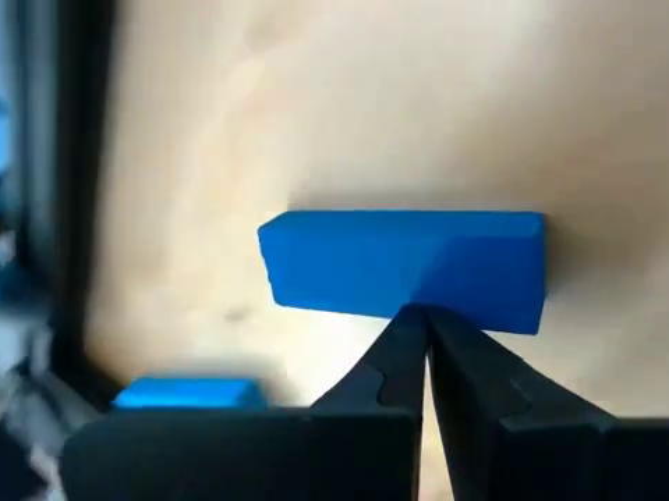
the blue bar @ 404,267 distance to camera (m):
0.10
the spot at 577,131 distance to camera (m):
0.08
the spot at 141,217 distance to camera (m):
0.16
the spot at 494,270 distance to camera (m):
0.09
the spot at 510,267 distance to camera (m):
0.09
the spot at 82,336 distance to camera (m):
0.22
